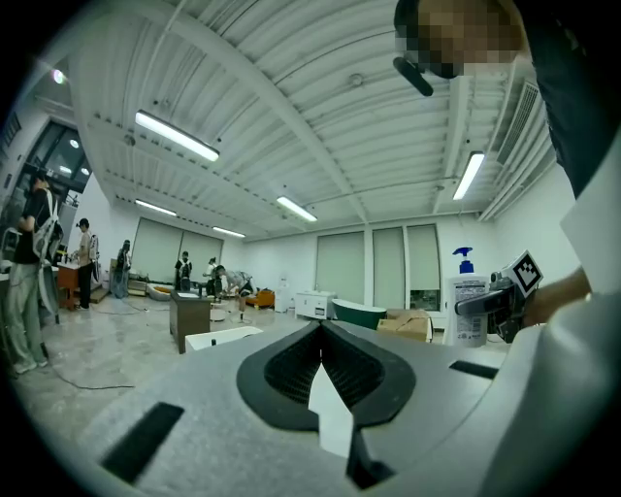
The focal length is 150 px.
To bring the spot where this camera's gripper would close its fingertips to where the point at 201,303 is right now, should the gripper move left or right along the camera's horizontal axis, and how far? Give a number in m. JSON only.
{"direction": "left", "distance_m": 1.554}

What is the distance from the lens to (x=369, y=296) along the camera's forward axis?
11.618 ft

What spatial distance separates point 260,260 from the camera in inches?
222.46

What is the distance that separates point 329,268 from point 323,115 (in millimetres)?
3652

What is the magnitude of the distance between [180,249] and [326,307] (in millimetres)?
5376

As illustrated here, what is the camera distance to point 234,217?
4311 millimetres

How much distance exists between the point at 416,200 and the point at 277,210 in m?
3.31

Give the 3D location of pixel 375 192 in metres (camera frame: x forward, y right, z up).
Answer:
(2.735, 1.230, 1.140)

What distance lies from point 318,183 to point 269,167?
942 mm

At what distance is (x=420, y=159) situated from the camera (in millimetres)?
1719

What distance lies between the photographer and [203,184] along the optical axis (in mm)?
2524

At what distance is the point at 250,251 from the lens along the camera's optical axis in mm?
6035

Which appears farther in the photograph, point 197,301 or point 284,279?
point 284,279

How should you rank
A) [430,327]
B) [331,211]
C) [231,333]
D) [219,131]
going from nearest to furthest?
[231,333] → [219,131] → [430,327] → [331,211]

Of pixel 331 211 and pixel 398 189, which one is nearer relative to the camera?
pixel 398 189

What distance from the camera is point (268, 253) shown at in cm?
552.5

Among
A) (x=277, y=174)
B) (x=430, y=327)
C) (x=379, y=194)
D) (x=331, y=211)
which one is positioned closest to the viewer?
(x=430, y=327)

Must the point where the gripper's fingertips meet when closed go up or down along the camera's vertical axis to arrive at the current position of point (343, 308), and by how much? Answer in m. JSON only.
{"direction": "down", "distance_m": 1.238}

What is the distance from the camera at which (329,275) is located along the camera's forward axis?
13.973 feet

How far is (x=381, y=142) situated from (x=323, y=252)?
3.34 m

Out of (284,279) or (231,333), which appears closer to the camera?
(231,333)

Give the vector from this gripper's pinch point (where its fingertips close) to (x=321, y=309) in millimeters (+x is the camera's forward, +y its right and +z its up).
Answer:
(3420, 157, -1466)

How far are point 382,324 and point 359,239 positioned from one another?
2447mm

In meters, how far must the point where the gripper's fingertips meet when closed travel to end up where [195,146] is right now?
2.24

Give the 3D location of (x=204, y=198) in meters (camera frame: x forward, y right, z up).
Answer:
(3.053, -2.774, 1.265)

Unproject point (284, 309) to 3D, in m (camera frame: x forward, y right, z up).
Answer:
(4.443, -0.970, -1.932)

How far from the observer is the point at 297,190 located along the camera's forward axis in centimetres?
286.6
